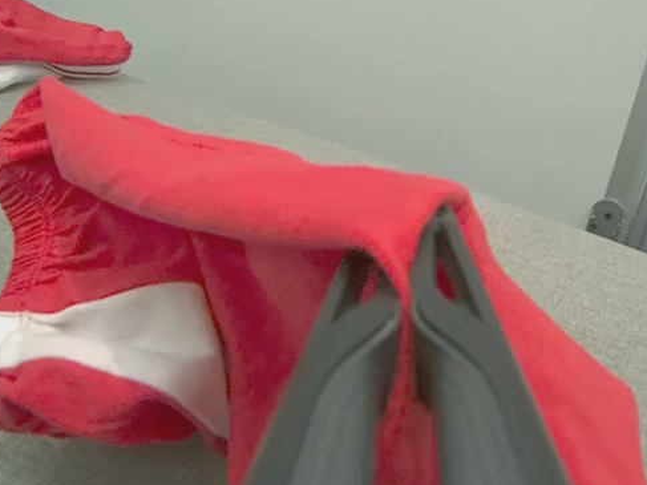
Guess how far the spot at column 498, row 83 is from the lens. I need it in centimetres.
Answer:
69.2 cm.
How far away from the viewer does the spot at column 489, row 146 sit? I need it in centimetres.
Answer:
73.4 cm.
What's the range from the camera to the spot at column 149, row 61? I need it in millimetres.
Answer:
938 mm.
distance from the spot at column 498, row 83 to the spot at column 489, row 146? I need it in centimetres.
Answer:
7.7 cm.
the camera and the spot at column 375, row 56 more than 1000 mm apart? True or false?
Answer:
False.
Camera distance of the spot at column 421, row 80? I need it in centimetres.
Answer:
73.7 cm.
